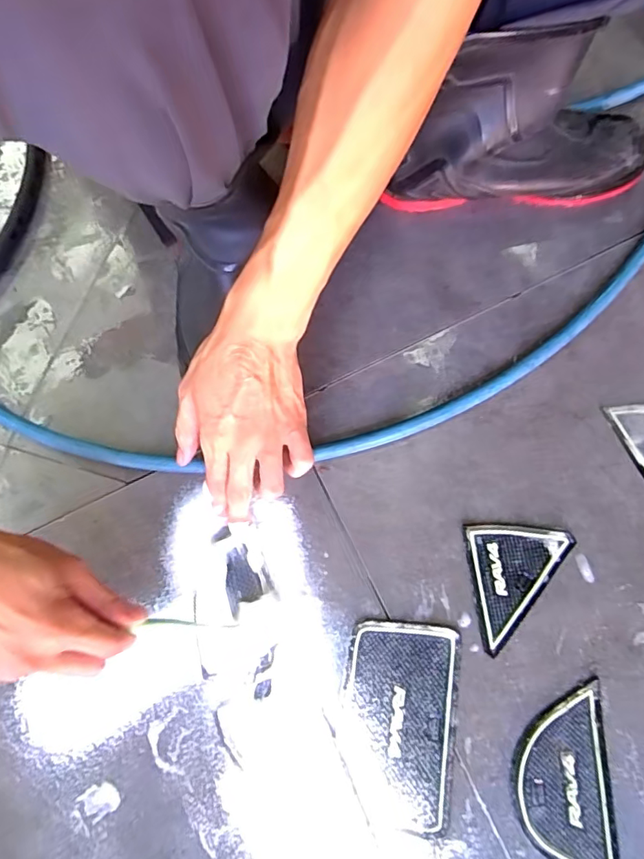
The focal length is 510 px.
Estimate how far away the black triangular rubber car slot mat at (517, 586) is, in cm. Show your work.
Edges: (495, 524), (495, 657)
Real size ≈ 10.2 cm
Size in pixels = 657 - 524 = 133 px
Distance = focal length · real size / size in pixels = 510 · 10.2 / 133 = 39.1 cm
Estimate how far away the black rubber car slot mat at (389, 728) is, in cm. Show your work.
Edges: (400, 621), (386, 828)
Real size ≈ 15.1 cm
Size in pixels = √((400 - 386)² + (828 - 621)²) = 207 px
Distance = focal length · real size / size in pixels = 510 · 15.1 / 207 = 37.2 cm
